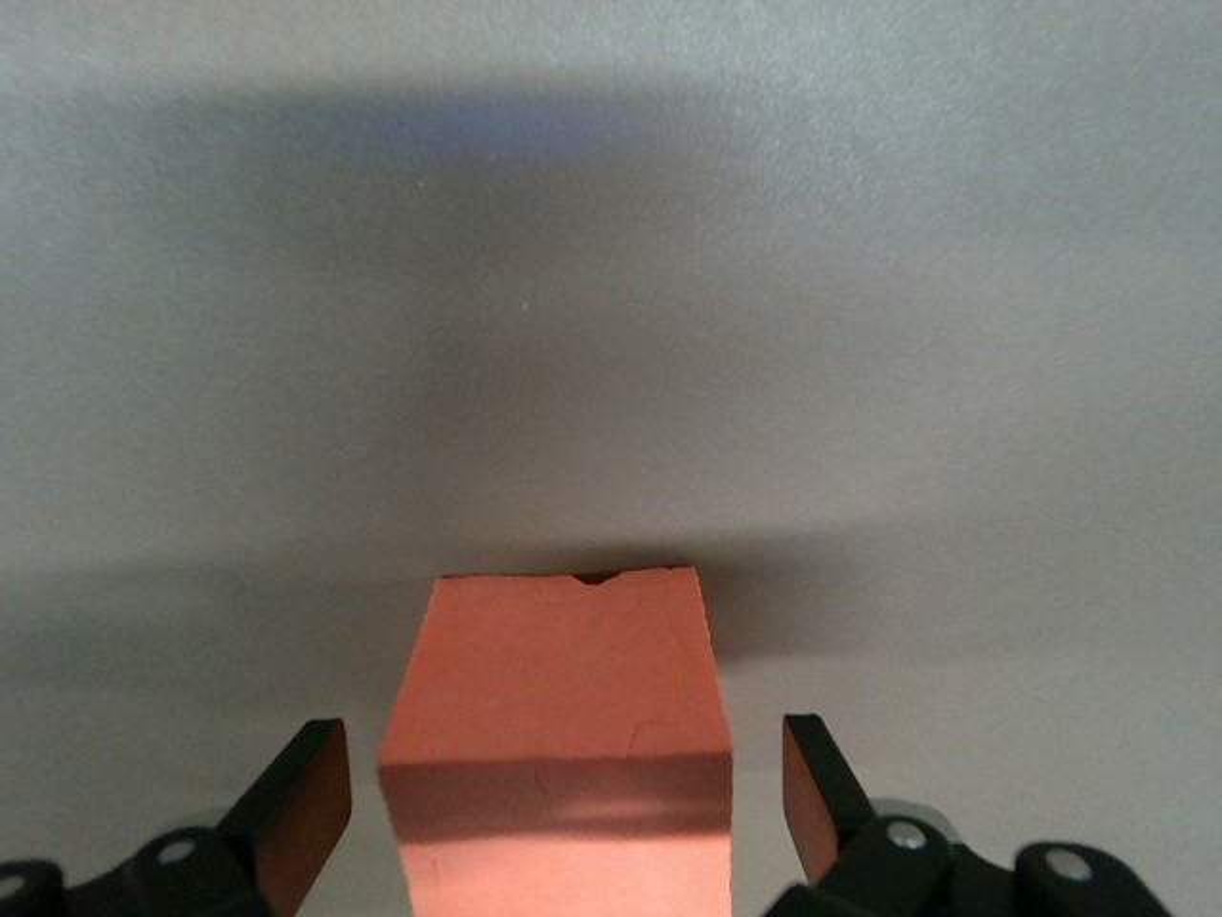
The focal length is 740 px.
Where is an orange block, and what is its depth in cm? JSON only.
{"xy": [554, 763], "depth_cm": 12.7}
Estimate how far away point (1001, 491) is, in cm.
17.1
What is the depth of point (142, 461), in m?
0.17
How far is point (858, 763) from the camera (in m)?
0.20
